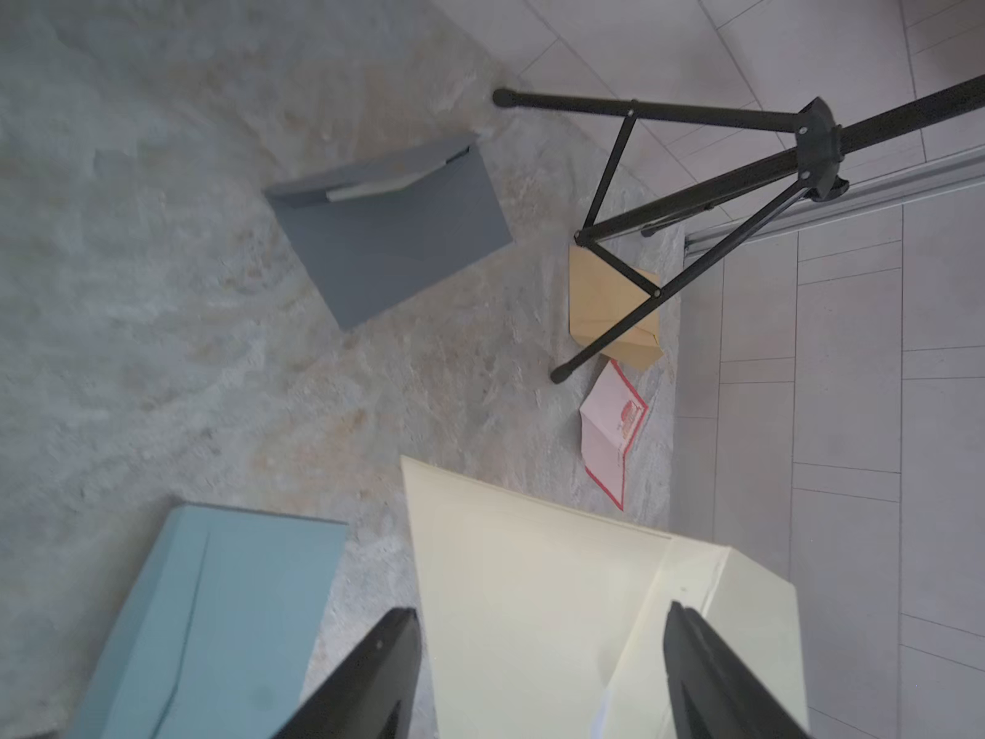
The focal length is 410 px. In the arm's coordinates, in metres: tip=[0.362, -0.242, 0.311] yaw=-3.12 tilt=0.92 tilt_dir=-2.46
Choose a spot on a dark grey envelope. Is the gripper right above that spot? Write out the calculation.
Dark grey envelope: at (392, 237)
Going straight down, the gripper lands at: (253, 476)
Gap right in the picture ≈ 0.098 m
Gap up in the picture ≈ 0.190 m
Picture right, in the arm's axes = (cos(yaw), sin(yaw)) = (cos(-3.12), sin(-3.12)) = (-1.000, -0.022)
Picture up, in the arm's axes = (-sin(yaw), cos(yaw)) = (0.022, -1.000)
Move = gap right × picture right + gap up × picture up = 0.098 × (-1.000, -0.022) + 0.190 × (0.022, -1.000) = (-0.094, -0.192) m
Goal = tip + move = (0.362, -0.242) + (-0.094, -0.192) = (0.268, -0.434) m
Distance to move = √((-0.094)² + (-0.192)²) = 0.214 m
Lined up (within 0.02 m)? 0.214 ≥ 0.02, so no
